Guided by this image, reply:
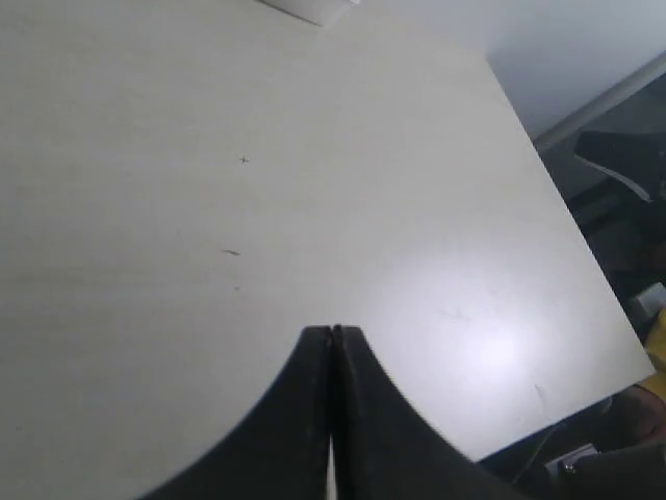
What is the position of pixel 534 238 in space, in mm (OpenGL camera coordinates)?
(315, -17, -798)

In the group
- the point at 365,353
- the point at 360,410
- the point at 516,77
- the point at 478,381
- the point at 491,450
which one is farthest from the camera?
the point at 516,77

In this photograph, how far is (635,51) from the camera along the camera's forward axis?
1.173m

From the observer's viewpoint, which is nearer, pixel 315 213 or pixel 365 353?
pixel 365 353

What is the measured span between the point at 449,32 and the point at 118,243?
82.0cm

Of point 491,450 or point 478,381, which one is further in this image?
point 478,381

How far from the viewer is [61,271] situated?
1.080 ft

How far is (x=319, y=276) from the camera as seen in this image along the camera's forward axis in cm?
46.8

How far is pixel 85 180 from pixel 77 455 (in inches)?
7.29

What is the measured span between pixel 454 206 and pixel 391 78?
0.733ft

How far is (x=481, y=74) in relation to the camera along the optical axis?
1.031 meters

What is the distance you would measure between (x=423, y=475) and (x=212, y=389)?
1.027 ft

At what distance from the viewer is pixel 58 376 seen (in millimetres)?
298

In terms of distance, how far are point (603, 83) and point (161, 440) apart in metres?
1.307

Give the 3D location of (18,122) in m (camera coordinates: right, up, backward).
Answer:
(-0.219, 0.073, -0.362)

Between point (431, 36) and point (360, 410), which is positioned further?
point (431, 36)

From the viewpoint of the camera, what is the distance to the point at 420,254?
1.924 ft

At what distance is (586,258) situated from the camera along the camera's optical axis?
886mm

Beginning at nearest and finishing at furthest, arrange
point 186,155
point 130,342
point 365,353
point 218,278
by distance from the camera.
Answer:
point 365,353 < point 130,342 < point 218,278 < point 186,155

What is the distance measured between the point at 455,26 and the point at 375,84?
0.350m

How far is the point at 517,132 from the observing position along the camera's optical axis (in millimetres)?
990

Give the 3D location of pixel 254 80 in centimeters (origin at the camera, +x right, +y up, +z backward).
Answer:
(-8.3, 15.8, -55.7)

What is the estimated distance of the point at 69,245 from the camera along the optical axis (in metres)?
0.341
